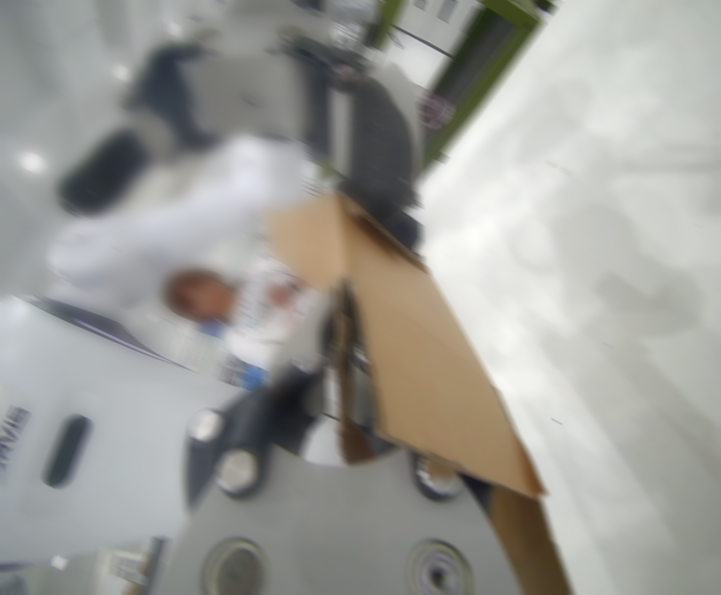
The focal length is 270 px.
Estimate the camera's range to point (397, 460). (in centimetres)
5.8 centimeters
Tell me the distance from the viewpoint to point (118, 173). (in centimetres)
10.4 centimeters
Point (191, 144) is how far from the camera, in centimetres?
12.9 centimeters
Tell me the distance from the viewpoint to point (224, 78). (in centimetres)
11.2 centimeters
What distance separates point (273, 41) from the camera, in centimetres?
11.0 centimeters
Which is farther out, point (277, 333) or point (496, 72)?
point (277, 333)
